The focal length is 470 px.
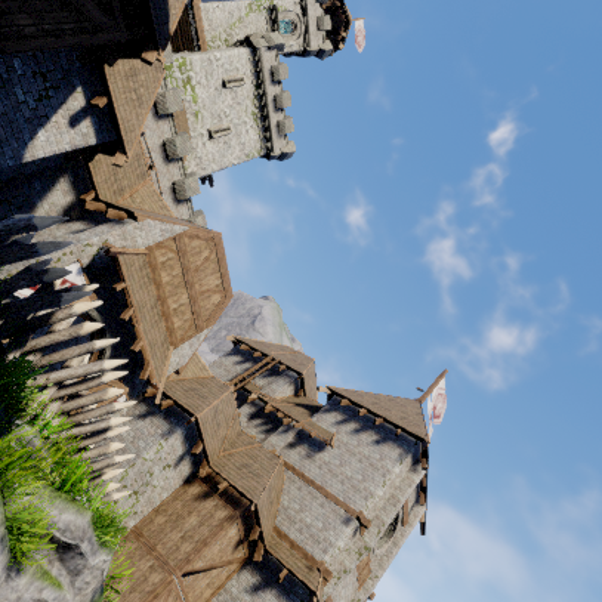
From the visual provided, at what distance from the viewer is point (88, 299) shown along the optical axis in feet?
48.7

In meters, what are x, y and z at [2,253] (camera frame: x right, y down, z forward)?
(-4.67, -0.80, 7.78)

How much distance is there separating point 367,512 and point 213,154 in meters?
31.0

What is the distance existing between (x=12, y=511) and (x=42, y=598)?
169 centimetres

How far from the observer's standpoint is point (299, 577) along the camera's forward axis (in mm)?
20935

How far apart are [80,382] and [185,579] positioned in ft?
40.6

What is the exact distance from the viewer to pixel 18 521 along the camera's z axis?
739cm

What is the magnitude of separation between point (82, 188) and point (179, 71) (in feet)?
77.3

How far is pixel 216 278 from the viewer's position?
1975 centimetres

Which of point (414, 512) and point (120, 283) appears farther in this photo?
point (414, 512)

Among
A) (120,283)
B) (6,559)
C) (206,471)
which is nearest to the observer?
(6,559)

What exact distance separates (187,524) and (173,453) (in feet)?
9.00

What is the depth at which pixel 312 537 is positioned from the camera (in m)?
22.9

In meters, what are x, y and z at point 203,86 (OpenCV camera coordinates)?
(-8.07, -17.99, 38.26)

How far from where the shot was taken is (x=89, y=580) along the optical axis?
9.51 m

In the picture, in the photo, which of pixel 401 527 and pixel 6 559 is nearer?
pixel 6 559

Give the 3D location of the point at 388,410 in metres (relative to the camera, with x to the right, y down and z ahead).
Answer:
(5.29, 6.34, 28.81)

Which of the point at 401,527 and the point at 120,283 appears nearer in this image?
the point at 120,283

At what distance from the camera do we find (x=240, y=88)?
40.9 metres

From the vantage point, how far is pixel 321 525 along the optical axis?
76.3 feet

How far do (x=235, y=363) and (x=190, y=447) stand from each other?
11903 mm

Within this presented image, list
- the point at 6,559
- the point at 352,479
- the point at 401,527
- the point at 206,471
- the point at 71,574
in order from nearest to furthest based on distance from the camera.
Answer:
the point at 6,559 < the point at 71,574 < the point at 206,471 < the point at 352,479 < the point at 401,527

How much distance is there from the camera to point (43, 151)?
13433 millimetres
